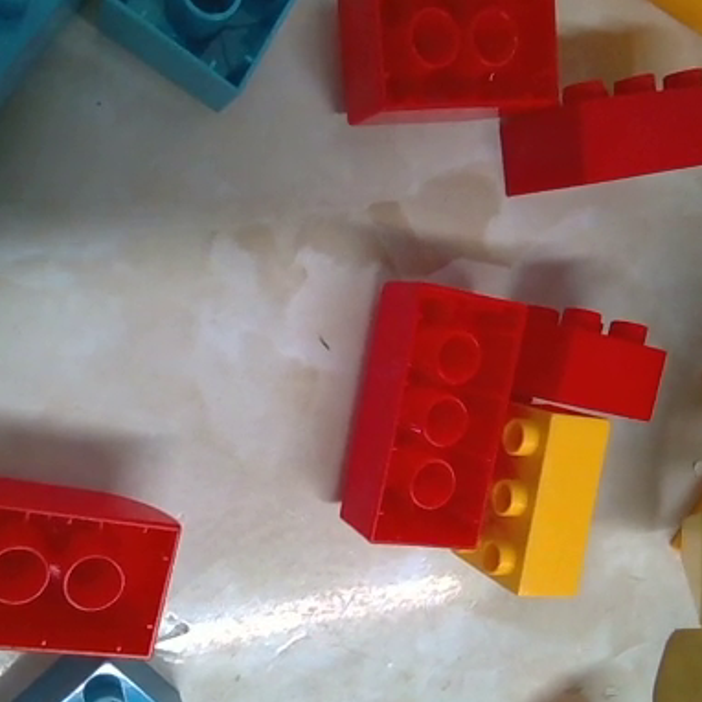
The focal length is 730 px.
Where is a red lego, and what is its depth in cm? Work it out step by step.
Location: (50, 568)
Edges: (41, 651), (65, 487)
Apparent size = sqrt((65 - 41)**2 + (651 - 487)**2) = 166 px
Actual size ~ 3.5 cm
Distance from the camera = focal length * actual size / apparent size = 730 * 3.5 / 166 = 15.4 cm
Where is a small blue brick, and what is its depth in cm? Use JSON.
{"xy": [197, 13], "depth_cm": 14.5}
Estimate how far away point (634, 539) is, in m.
0.236
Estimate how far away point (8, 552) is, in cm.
15.2
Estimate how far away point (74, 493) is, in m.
0.163
